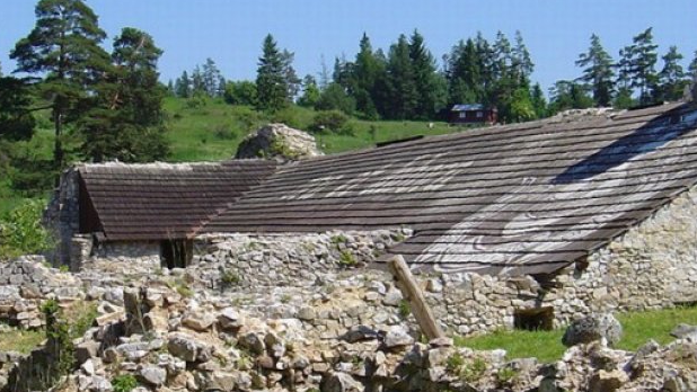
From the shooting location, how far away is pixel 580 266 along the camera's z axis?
14171mm

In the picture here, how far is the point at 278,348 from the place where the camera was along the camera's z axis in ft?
27.1

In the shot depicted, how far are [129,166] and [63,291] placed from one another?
40.8 feet

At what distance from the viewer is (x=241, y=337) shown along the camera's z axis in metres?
8.19

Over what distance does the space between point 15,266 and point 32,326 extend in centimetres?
90

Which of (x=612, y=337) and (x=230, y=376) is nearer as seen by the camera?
(x=230, y=376)

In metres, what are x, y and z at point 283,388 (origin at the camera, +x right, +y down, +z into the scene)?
(-0.48, 1.43, 8.28)

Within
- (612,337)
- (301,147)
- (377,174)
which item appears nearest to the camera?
(612,337)

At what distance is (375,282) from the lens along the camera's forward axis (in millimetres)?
11759

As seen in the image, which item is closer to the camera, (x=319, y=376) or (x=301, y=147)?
(x=319, y=376)

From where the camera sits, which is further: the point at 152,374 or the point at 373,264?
the point at 373,264

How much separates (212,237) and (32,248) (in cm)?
527

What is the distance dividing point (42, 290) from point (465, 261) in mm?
6159

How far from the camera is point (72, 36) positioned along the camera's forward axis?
2121 inches

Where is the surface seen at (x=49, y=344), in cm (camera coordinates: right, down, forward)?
(-321, 159, 1194)

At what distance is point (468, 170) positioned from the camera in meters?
20.2

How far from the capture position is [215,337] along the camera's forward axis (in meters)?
8.14

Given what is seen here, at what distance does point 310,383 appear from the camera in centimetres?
838

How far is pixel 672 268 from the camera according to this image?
48.7 ft

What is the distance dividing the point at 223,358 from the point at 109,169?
68.1ft

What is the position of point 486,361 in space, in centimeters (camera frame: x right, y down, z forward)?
(94, 113, 763)

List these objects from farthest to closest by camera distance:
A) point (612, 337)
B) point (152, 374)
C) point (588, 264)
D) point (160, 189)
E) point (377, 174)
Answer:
point (160, 189), point (377, 174), point (588, 264), point (612, 337), point (152, 374)

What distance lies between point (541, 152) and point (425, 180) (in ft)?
8.58
